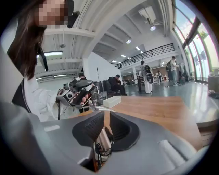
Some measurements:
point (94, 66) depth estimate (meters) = 3.37
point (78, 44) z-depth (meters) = 1.66
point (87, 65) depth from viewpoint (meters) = 2.63
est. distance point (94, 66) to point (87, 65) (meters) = 0.80
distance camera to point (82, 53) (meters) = 2.40
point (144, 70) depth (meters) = 1.97
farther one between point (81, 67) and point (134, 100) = point (81, 67)
